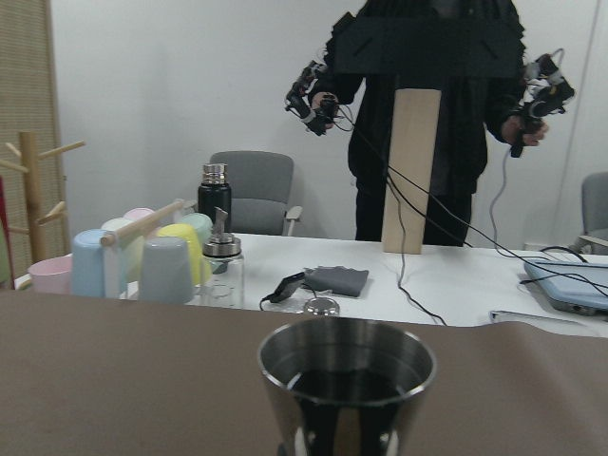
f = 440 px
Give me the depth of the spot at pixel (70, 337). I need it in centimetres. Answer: Approx. 45.2 cm
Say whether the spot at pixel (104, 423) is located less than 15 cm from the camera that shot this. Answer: No
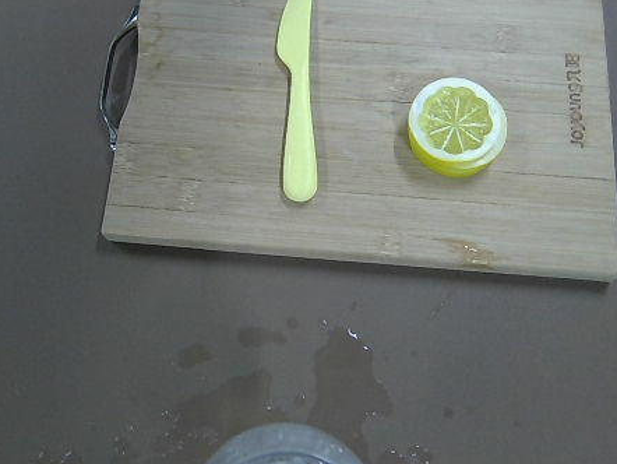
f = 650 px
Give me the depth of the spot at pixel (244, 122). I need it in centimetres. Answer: Approx. 43.3 cm
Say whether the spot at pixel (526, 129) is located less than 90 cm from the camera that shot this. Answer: Yes
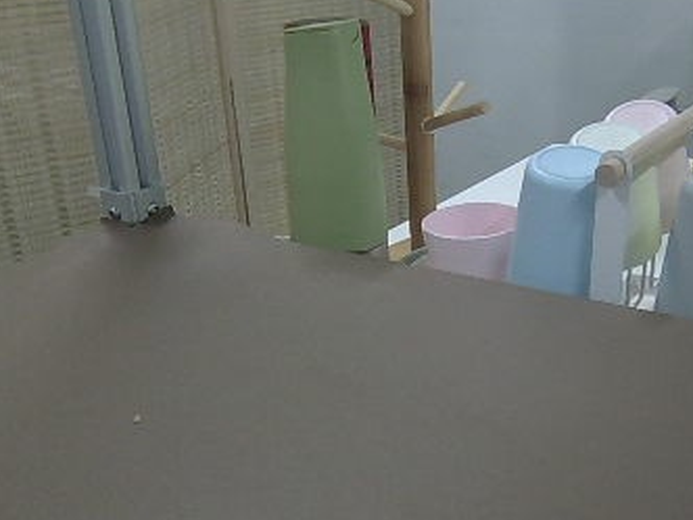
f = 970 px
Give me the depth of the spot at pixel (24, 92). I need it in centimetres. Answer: Approx. 120.6 cm
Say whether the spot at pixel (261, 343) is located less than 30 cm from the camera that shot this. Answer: No
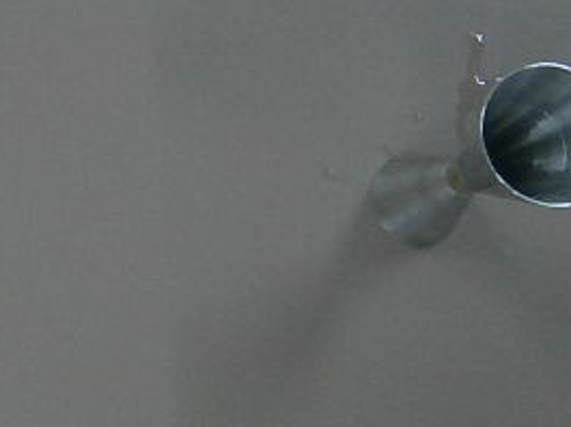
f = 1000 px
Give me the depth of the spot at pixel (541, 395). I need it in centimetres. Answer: Approx. 44.9 cm
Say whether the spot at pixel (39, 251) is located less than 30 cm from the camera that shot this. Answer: No
